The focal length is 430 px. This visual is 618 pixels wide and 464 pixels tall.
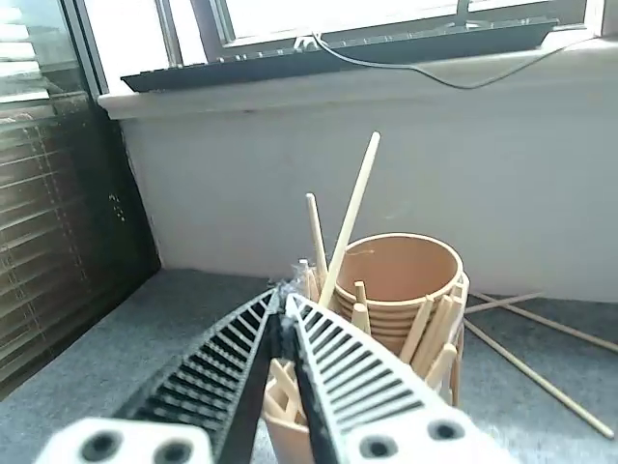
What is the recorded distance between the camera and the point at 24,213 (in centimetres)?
50.8

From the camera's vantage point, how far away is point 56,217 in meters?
0.54

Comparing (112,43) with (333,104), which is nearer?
(333,104)

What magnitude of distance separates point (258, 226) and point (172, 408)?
50.7 centimetres

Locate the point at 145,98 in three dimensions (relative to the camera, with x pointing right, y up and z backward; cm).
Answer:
(-19.7, 16.0, -52.7)

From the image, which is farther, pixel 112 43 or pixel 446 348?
pixel 112 43

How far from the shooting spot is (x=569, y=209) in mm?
443

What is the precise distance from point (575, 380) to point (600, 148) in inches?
8.38

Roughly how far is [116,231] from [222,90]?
0.879ft

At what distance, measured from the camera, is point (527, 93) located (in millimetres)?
407

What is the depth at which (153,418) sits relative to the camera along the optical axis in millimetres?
83

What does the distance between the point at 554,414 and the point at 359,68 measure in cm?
34.6

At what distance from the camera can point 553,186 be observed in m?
0.44

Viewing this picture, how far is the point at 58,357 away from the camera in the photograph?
0.52 m

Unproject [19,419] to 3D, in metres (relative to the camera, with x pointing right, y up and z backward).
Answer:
(-0.288, -0.186, -0.432)

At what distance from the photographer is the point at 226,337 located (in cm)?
11.0

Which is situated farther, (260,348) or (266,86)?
(266,86)
